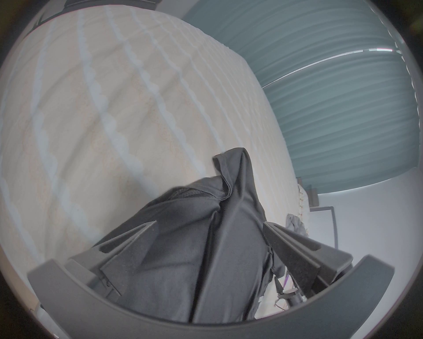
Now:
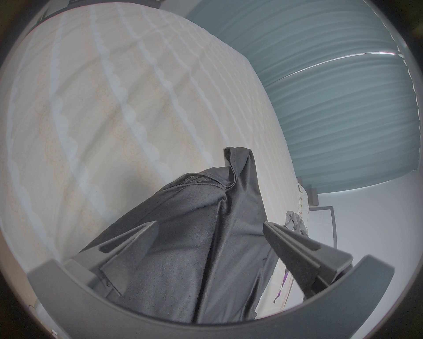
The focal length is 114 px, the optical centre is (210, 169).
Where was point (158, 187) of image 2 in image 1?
[143, 204]
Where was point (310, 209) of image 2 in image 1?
[311, 210]
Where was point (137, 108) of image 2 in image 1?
[119, 116]
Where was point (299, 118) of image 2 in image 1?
[298, 118]
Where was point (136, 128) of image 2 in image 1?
[117, 139]
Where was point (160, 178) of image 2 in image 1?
[144, 193]
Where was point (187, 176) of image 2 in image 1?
[175, 189]
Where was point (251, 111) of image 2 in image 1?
[248, 112]
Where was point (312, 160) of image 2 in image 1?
[311, 160]
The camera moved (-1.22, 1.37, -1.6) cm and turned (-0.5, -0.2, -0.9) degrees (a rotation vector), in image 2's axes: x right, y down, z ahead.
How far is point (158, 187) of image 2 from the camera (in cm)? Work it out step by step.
In image 1: (143, 204)
Lens distortion: too large to triangulate
Depth by eye ≈ 12.6 cm
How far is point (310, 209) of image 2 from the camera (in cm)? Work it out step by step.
In image 1: (311, 210)
Lens distortion: too large to triangulate
Depth by eye ≈ 120.1 cm
